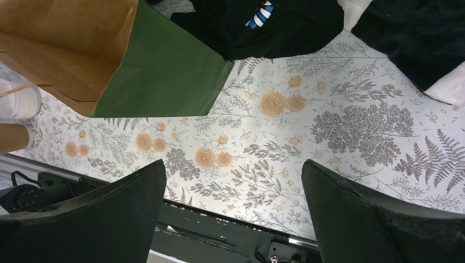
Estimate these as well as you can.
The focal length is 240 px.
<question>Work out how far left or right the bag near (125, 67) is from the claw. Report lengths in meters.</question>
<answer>left: 0.095</answer>
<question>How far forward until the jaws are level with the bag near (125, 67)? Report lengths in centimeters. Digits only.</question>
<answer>9.6</answer>
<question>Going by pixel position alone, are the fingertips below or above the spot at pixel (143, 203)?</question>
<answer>above</answer>
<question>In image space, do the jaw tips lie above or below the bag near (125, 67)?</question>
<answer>below</answer>
